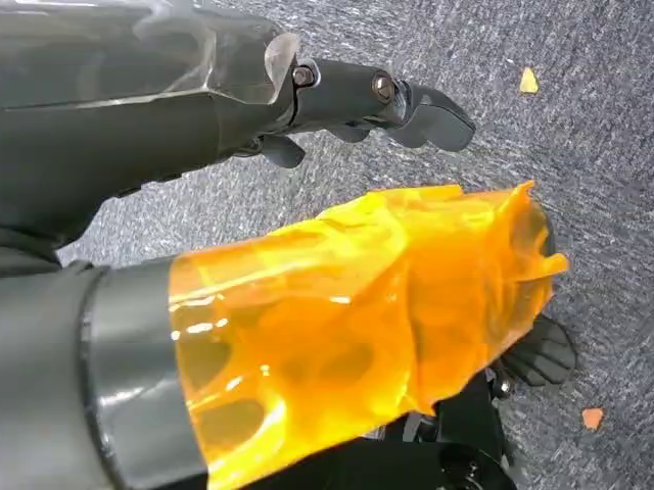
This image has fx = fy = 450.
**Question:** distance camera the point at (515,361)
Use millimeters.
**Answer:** Approx. 699 mm.

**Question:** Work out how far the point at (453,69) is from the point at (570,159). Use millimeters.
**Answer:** Approx. 244 mm.

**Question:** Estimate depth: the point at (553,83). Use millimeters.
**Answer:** Approx. 642 mm.

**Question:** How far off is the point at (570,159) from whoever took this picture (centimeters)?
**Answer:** Approx. 63.4 cm.

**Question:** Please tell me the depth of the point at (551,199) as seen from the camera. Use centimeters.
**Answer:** Approx. 65.4 cm.

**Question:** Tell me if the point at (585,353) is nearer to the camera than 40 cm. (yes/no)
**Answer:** No.

